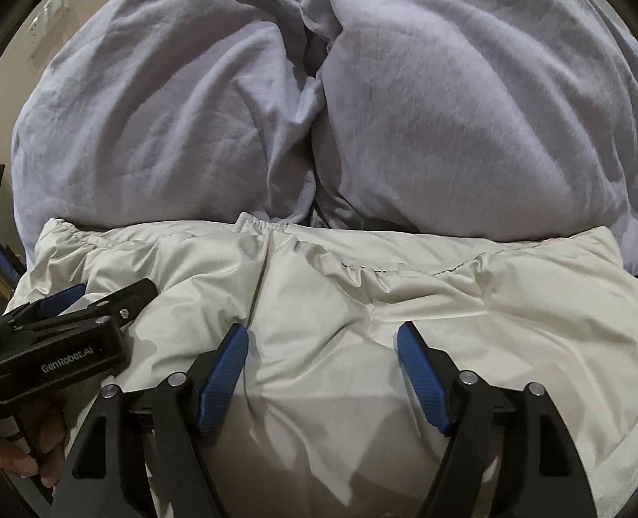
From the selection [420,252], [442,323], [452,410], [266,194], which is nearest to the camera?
[452,410]

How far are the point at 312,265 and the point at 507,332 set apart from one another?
107mm

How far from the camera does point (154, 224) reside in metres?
0.176

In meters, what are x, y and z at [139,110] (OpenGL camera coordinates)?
(-0.136, 0.114, -0.135)

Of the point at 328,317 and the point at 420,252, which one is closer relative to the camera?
the point at 328,317

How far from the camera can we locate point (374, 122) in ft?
0.437

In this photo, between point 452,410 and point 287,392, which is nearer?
point 452,410

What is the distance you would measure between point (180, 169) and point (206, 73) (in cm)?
7.7

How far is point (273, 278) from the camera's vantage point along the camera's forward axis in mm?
125

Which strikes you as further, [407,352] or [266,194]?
[266,194]

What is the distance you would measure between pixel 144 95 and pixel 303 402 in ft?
0.732

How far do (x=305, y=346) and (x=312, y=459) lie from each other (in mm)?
48

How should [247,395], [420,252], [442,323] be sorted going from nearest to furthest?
[247,395] → [442,323] → [420,252]

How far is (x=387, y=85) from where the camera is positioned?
113mm

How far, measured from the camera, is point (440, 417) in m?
0.063

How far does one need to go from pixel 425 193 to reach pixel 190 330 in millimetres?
151

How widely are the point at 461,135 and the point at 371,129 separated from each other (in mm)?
53

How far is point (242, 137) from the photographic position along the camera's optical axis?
0.166 metres

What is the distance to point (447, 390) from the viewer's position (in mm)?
67

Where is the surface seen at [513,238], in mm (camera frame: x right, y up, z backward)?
(139, 15, -146)

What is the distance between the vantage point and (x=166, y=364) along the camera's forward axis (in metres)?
0.088

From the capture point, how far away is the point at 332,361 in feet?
0.336

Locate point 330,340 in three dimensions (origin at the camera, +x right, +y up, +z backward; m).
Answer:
(0.005, -0.036, -0.109)
